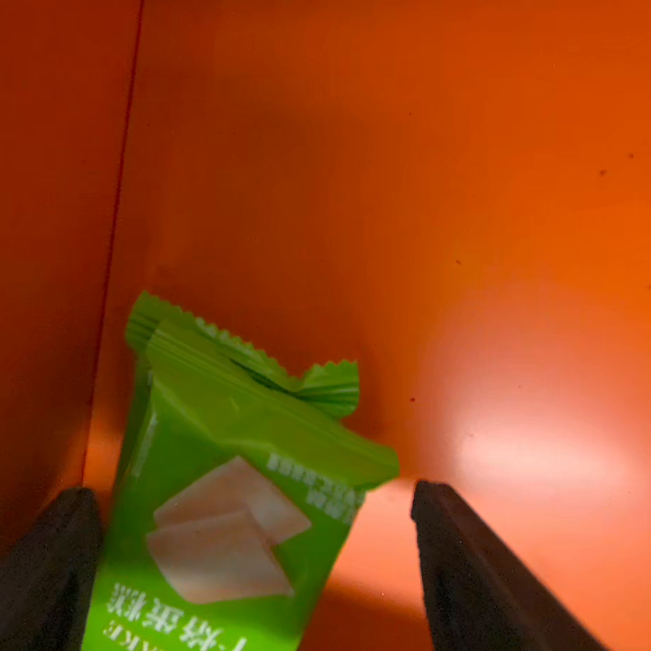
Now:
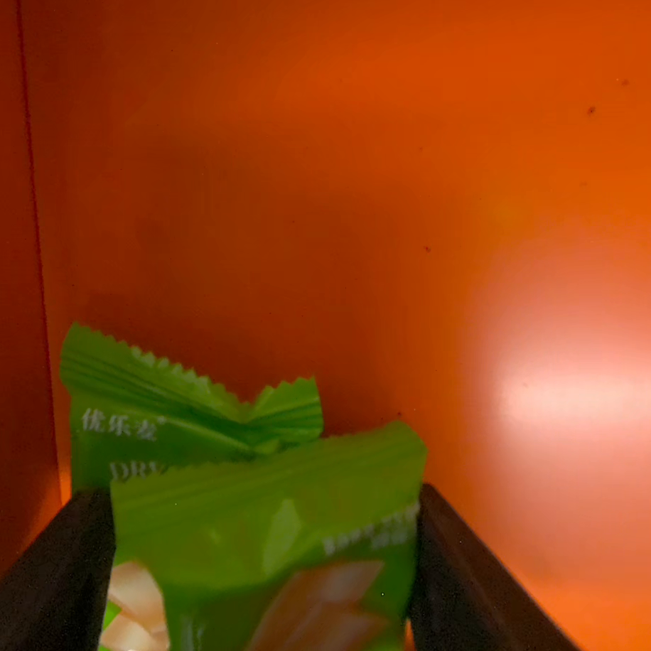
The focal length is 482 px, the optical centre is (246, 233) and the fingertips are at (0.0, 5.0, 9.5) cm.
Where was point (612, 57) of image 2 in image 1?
[620, 136]
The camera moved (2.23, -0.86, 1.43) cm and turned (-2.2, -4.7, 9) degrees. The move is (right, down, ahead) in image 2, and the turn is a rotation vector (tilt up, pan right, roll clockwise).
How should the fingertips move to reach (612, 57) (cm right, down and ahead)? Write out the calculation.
In image 1: (620, 136)
Lens distortion: small
With the camera's turn undone = (620, 136) rotated by (2.2, 4.7, -9) degrees = (669, 43)
Disparity in x = 669 - 612 = 57 px
Pixels from centre = 669 - 246 = 423 px
Depth = (focal length * move right - pixels from centre * move ahead) / disparity = (482 * 2.23 - 423 * 1.43) / 57 = (1074.86 - 604.89) / 57 = 469.97 / 57 = 8.2 cm
Right of the camera ~ 6.2 cm
Down from the camera ~ -2.8 cm
Offset = (right, down, depth) - fingertips = (6.2, -2.8, 8.2) - (0.0, 5.0, 9.5) = (6.2, -7.8, -1.3) cm
Is that point where the fingertips would close? no
